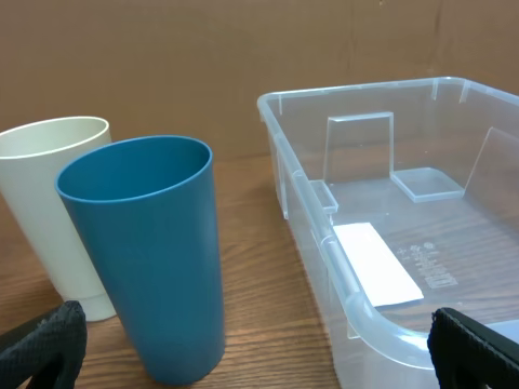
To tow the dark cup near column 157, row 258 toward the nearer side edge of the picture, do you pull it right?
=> no
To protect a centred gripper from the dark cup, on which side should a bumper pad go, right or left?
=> left
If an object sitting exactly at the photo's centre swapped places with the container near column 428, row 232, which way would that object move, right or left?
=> right
